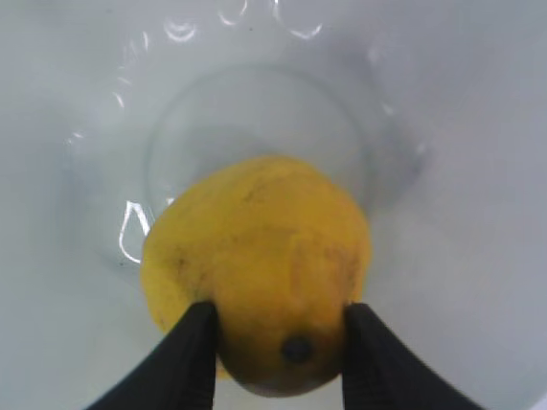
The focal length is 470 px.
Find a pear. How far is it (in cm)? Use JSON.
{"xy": [260, 272], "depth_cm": 10.7}
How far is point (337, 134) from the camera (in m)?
0.190
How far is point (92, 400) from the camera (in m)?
0.158
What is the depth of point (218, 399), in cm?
19.1
